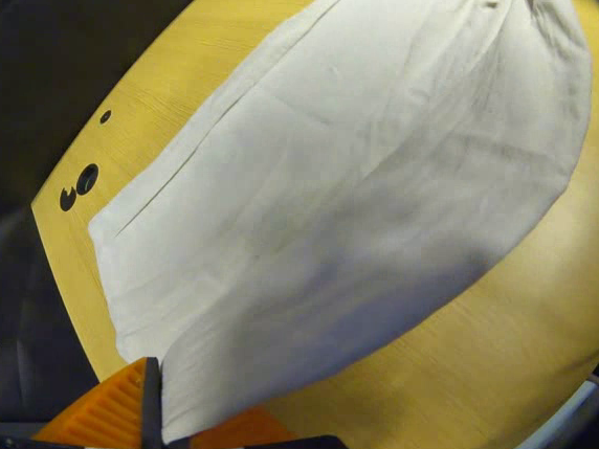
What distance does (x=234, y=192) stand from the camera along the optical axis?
31.0cm

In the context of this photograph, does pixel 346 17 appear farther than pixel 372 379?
Yes

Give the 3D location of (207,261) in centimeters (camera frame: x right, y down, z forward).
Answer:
(-8.2, 3.8, 29.3)

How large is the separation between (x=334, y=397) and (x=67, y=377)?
53.2 cm

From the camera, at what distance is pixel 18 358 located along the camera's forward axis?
42.6 cm

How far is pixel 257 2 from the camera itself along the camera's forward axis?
0.430m

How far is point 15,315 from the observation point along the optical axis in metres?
0.451

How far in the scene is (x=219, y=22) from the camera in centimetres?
44.9

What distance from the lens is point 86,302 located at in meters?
0.334

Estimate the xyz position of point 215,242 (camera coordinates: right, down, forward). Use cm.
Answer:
(-7.6, 1.9, 29.8)

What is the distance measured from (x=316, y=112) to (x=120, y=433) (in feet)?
1.010

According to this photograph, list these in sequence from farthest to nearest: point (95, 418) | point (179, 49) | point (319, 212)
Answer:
point (179, 49), point (319, 212), point (95, 418)

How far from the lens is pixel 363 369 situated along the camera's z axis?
0.222 m

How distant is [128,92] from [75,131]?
13.2 cm

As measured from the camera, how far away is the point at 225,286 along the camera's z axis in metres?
0.276

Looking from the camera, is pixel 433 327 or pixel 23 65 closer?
pixel 433 327

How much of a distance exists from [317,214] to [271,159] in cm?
8.2

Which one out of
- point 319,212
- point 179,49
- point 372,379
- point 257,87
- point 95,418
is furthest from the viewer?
point 179,49

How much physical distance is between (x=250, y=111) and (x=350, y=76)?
116 mm

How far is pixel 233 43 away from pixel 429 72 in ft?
0.979

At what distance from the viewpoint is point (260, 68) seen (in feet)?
1.153

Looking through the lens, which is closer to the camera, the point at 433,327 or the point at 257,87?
the point at 433,327

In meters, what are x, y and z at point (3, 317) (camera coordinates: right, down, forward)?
(-0.533, 0.221, 0.427)
